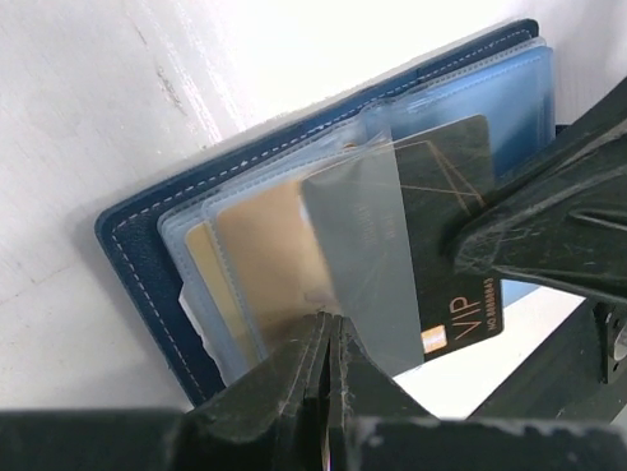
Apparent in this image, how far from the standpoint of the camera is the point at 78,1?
0.105 metres

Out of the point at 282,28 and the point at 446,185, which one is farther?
the point at 446,185

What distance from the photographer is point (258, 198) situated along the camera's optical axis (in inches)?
5.17

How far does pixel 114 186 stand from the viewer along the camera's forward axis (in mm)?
119

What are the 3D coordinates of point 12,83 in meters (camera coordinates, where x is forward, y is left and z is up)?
(0.103, 0.059, 0.030)

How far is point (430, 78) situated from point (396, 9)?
23 millimetres

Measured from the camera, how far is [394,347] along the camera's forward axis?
0.170 metres

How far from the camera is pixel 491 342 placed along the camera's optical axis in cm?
22.4

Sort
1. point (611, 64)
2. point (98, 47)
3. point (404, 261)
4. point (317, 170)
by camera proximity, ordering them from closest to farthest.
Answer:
1. point (98, 47)
2. point (317, 170)
3. point (404, 261)
4. point (611, 64)

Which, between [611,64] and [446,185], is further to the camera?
[611,64]

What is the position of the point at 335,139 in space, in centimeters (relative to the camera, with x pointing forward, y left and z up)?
(14.0, -0.6, 2.6)

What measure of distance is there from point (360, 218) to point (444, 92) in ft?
0.155

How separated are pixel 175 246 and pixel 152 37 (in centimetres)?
4.7

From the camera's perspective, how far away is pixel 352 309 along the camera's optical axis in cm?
15.8

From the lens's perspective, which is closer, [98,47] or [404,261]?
[98,47]

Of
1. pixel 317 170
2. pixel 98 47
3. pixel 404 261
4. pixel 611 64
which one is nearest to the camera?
pixel 98 47

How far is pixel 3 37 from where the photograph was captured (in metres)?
0.100

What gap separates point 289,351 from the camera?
0.349ft

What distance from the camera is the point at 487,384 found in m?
0.234

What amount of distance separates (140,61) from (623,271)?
0.147 meters

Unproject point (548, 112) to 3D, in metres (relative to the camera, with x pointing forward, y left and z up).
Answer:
(0.171, -0.082, 0.043)

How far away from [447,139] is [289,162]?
0.048 m
